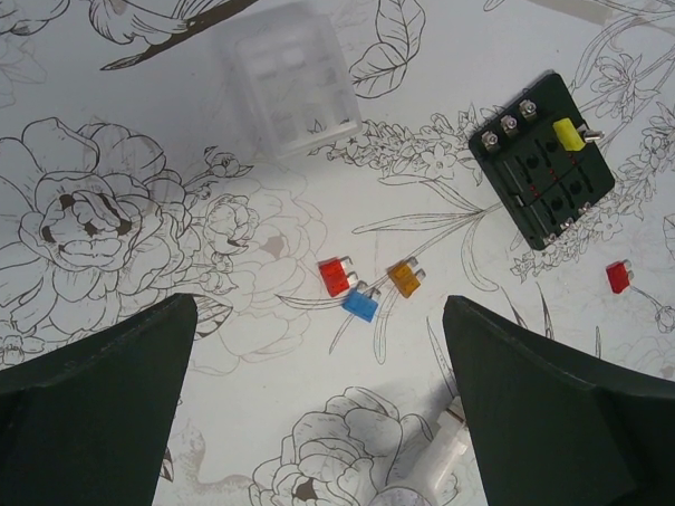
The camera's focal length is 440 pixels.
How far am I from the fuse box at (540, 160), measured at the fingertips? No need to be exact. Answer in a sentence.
The gap from the gripper tips to the fuse box at (540, 160) is around 175 millimetres.
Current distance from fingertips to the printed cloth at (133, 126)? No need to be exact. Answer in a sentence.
The printed cloth at (133, 126) is located 135 millimetres from the end effector's fingertips.
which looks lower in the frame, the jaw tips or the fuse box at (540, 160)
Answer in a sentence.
In the frame, the jaw tips appear lower than the fuse box at (540, 160).
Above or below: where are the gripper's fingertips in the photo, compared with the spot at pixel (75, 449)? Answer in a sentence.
In the photo, the gripper's fingertips are above the spot at pixel (75, 449).
